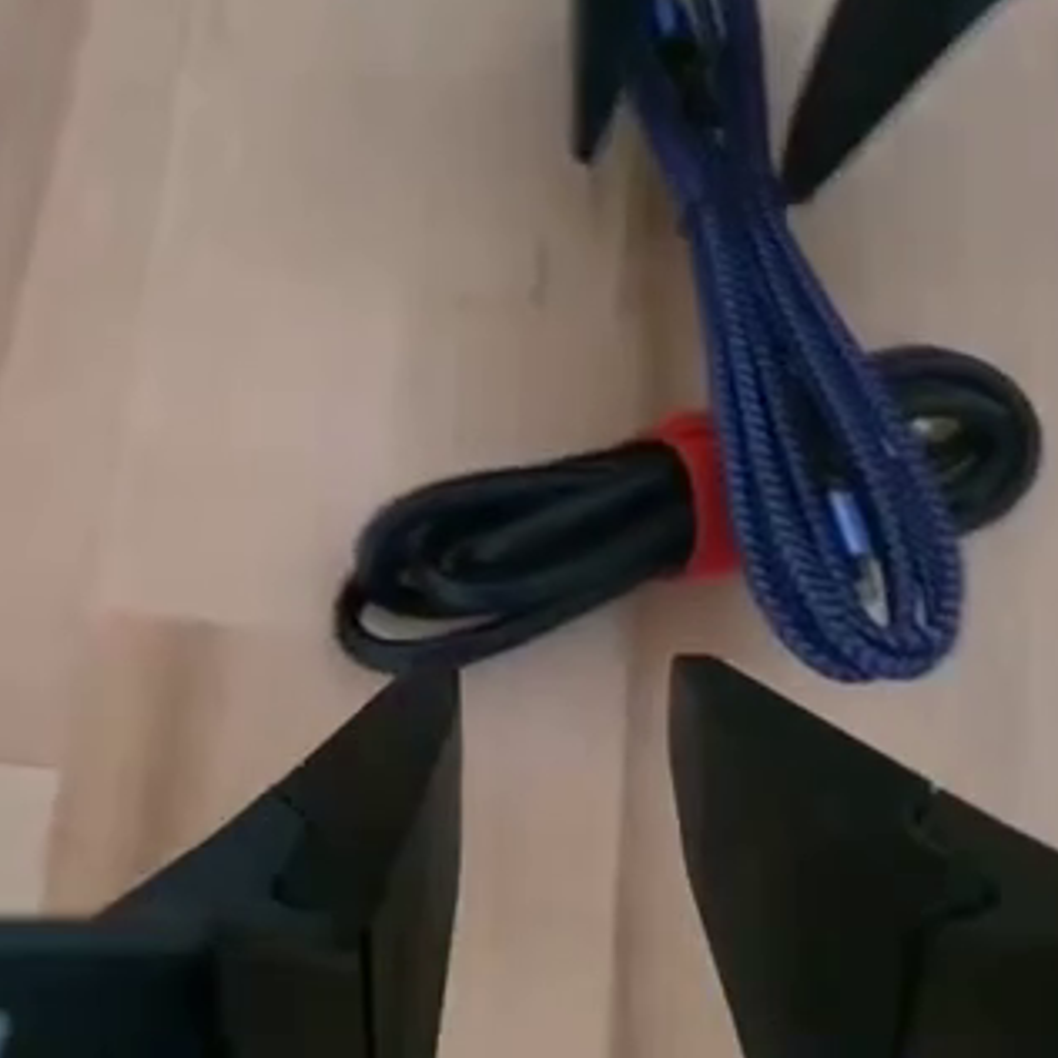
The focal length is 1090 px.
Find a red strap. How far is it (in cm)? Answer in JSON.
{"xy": [684, 430], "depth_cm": 17.4}
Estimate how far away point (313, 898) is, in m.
0.060
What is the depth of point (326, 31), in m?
0.208
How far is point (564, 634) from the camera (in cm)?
18.7
